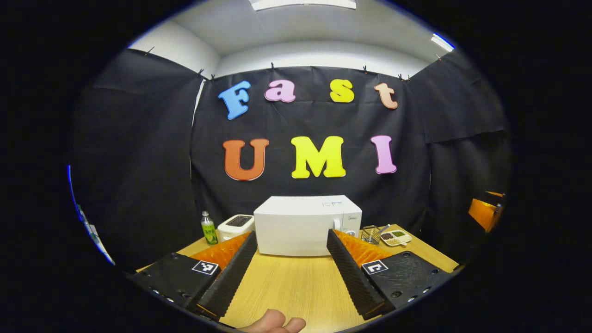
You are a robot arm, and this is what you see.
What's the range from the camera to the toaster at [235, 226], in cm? Around 52.2 cm.
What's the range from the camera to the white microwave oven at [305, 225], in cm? Around 49.9 cm.
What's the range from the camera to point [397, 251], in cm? Around 43.4 cm.
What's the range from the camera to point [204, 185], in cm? Around 89.4 cm.
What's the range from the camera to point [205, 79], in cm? Around 89.3 cm.
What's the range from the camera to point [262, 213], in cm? Around 51.2 cm.
